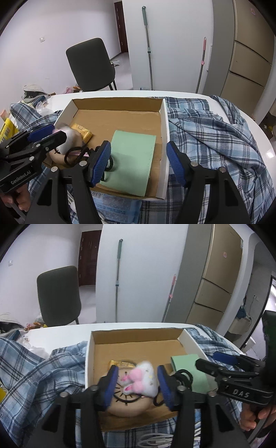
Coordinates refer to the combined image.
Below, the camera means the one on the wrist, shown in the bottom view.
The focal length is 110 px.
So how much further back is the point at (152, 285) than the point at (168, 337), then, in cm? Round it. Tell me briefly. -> The point at (152, 285) sits 86 centimetres further back.
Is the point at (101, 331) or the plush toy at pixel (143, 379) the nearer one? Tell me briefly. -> That's the plush toy at pixel (143, 379).
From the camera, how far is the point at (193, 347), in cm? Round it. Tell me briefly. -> Looks like 25 centimetres.
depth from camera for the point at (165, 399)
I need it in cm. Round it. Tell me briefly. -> It's about 8 centimetres away.
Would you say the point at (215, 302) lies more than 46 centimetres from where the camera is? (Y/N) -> Y.
